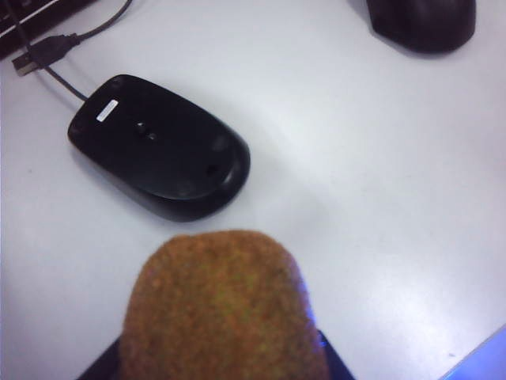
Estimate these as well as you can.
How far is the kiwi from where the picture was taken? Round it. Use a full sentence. Seen from the camera, the kiwi lies at a depth of 3 in.
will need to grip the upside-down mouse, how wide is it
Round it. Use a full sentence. Edge to edge, the upside-down mouse spans 2 in.
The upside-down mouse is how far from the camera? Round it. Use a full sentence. The upside-down mouse is at a depth of 7 in.
